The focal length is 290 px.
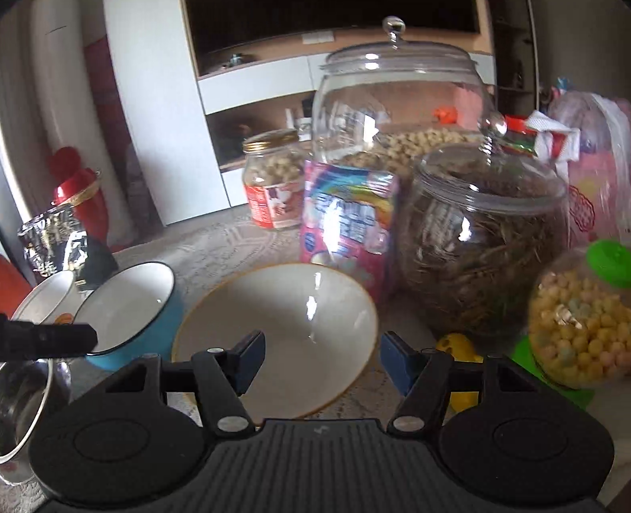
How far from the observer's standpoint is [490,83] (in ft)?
4.61

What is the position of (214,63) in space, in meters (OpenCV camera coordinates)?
(-0.562, -1.070, 1.335)

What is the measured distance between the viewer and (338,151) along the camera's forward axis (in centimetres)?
39.5

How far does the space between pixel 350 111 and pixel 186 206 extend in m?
1.51

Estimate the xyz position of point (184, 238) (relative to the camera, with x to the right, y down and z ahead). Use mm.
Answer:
(-242, -34, 513)

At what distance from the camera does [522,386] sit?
0.207ft

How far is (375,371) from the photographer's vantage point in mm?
231

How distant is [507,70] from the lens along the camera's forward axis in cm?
145.3

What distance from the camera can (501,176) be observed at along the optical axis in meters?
0.18

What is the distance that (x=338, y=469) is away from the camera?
0.135ft

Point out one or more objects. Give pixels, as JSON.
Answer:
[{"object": "yellow-rimmed bowl", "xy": [277, 336]}]

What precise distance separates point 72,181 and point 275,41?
1299 mm

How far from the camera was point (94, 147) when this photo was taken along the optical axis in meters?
1.26

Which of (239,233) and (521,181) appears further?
(239,233)

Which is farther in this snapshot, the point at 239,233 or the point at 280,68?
the point at 280,68

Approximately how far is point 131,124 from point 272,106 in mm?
854

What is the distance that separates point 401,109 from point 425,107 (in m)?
0.03

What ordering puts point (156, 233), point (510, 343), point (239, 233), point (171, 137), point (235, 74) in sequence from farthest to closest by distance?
point (156, 233) → point (171, 137) → point (235, 74) → point (239, 233) → point (510, 343)
